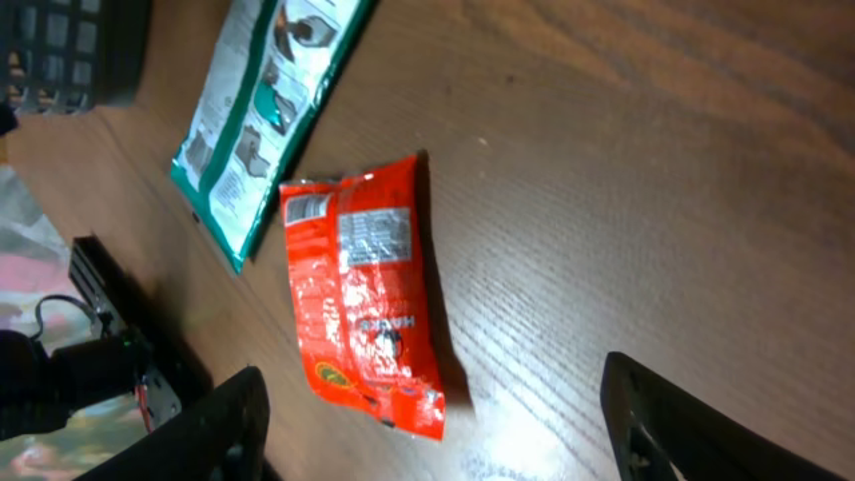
Q: distance between the red snack bag at (352,219) and the barcode at (307,206)?

approx 39 millimetres

Report the longest visible dimension of the red snack bag.

157 millimetres.

Give me the depth of the red snack bag.

259 millimetres.

how far away is the barcode at (307,206) from the camera in this shot

I'd say 279 millimetres.

